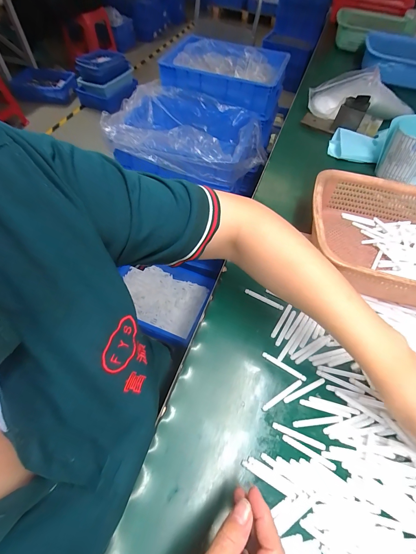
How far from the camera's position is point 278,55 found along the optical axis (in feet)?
2.997

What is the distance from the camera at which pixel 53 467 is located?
0.582 ft

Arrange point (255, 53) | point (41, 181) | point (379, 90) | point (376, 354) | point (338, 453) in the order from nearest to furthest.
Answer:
point (41, 181), point (376, 354), point (338, 453), point (379, 90), point (255, 53)

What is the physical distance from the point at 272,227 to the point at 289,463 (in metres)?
0.246

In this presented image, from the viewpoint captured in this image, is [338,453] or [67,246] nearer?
[67,246]

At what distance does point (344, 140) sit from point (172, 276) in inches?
32.11

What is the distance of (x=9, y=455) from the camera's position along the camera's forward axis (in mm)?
167

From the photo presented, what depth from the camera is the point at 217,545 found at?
195mm

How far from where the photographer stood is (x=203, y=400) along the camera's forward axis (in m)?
0.318

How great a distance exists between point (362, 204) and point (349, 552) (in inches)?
18.06

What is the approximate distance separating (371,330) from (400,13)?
121.1 cm

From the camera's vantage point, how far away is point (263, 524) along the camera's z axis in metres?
0.206

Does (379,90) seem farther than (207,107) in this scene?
No

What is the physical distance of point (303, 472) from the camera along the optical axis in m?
0.282

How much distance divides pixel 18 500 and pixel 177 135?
0.777m

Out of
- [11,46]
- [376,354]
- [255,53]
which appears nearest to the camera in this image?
[376,354]

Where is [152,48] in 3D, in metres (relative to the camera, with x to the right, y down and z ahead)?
(-0.455, -1.891, 2.254)

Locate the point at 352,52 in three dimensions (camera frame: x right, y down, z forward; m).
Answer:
(0.481, -0.746, 0.903)

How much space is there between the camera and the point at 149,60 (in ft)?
7.260

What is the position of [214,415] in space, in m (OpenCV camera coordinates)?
(0.007, 0.157, 0.310)

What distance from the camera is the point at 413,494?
271 millimetres

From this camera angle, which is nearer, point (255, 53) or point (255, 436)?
point (255, 436)

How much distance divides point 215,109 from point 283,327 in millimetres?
809
